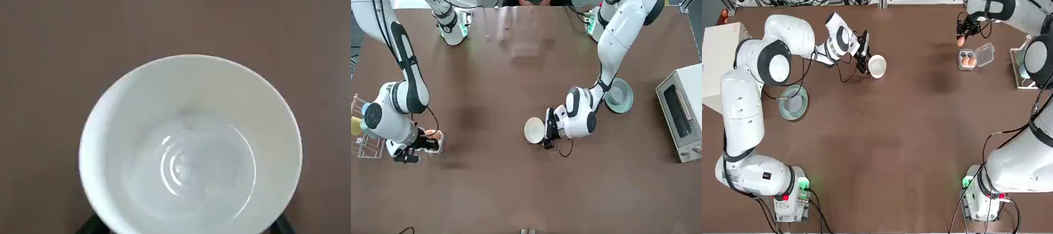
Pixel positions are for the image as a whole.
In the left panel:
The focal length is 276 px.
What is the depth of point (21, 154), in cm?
19.3
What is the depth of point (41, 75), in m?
0.225
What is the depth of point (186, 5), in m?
0.266
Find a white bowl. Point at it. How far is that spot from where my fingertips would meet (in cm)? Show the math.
Where the fingertips would meet: pixel (191, 217), depth ≈ 15.6 cm
White bowl: pixel (190, 156), depth ≈ 18.5 cm
Ahead = object depth − fingertip depth = 18.5 − 15.6 = 2.9 cm
Right of the fingertips ≈ -0.2 cm
Down from the fingertips ≈ -3.2 cm
Distance = √(ahead² + right² + down²) = √(2.9² + (-0.2)² + (-3.2)²) = 4.3 cm
